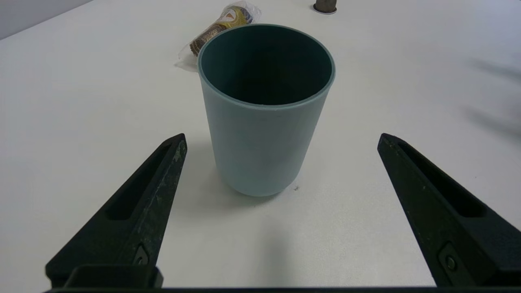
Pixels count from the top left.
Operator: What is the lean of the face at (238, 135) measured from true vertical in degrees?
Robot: 4°
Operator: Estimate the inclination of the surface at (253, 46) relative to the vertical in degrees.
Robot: 2°
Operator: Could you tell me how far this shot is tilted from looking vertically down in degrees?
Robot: 37°
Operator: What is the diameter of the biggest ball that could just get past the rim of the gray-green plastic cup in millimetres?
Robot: 67 millimetres
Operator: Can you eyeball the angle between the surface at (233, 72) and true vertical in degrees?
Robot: 3°
